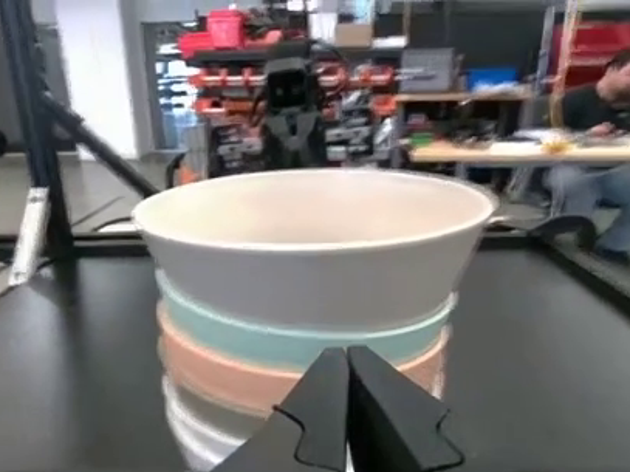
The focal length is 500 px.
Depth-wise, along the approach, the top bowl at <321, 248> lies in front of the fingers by 8 centimetres.
